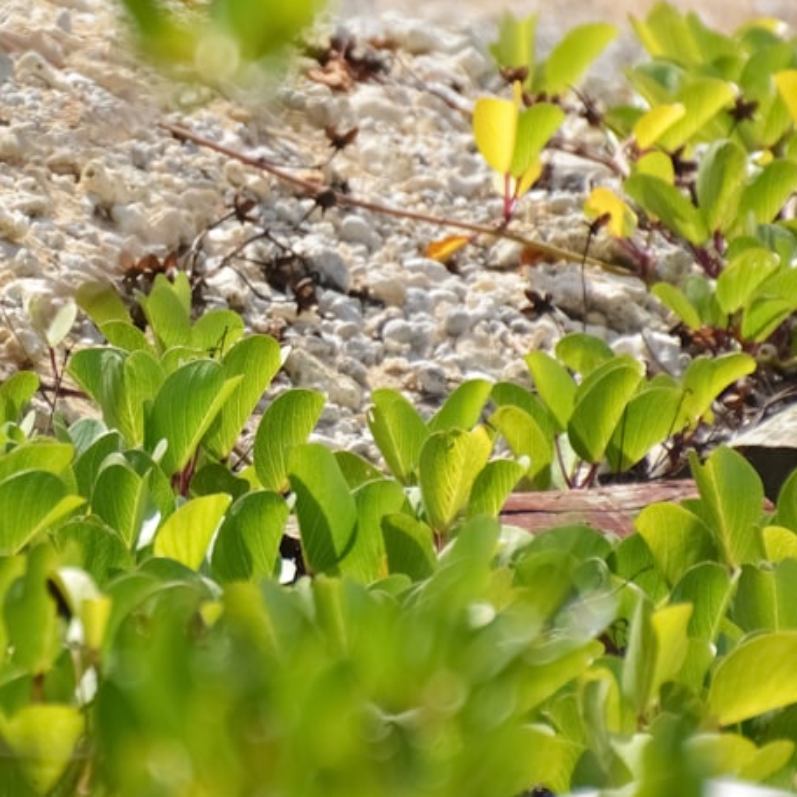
measured distance the driftwood at pixel <593, 504> to the vine stem at pixel <385, 208>:
44 cm
nearer the camera, the driftwood or the vine stem at pixel <385, 208>:
the driftwood
the sunlit leaf at pixel <778, 675> observed depth:
105 cm
